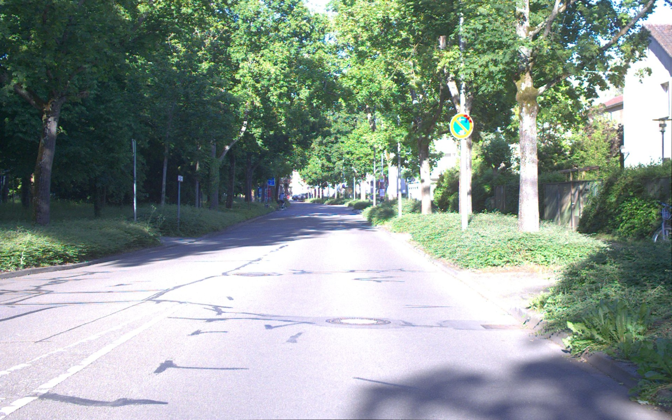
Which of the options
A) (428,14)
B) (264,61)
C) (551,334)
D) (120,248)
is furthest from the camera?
(264,61)

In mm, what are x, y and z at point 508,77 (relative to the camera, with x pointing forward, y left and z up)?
(24627, -3585, 2625)

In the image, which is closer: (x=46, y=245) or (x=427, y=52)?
(x=46, y=245)

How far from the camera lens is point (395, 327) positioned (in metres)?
13.8

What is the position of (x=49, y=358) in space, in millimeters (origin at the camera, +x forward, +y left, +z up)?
(10674, 2529, -1349)

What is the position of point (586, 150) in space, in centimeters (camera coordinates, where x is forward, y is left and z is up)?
(5771, -1213, 264)

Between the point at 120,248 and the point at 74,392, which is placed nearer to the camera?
the point at 74,392

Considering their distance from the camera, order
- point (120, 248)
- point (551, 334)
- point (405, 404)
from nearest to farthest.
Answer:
1. point (405, 404)
2. point (551, 334)
3. point (120, 248)

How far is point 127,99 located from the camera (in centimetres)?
4835

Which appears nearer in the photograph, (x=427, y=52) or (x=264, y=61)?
(x=427, y=52)

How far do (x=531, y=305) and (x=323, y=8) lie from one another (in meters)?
58.7

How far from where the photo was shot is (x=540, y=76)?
2404 centimetres

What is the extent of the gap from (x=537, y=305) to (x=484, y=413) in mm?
7017

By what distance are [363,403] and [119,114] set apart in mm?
40635

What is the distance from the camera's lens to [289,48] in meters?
65.7

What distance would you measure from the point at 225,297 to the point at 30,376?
24.8 ft

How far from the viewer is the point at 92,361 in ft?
34.8

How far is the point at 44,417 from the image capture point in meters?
7.92

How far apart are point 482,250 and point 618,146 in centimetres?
3580

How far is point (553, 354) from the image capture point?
11.8 meters

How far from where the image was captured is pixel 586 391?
372 inches

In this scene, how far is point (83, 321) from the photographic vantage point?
13.9m

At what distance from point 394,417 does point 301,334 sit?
482 cm
